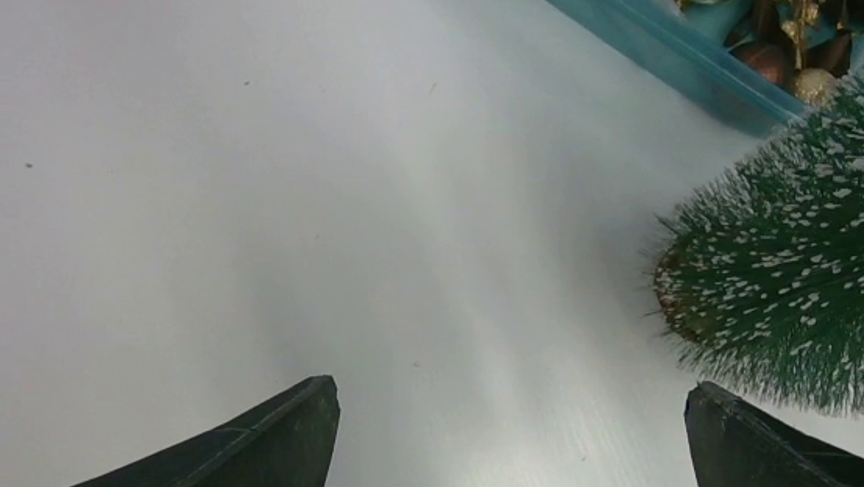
**If this photo were cropped to just its right half, would most of the frosted tree survive the crop?**
Yes.

**In the camera image, if the gripper moves a little to the left, is it moving toward or away from the frosted tree?**
Away from.

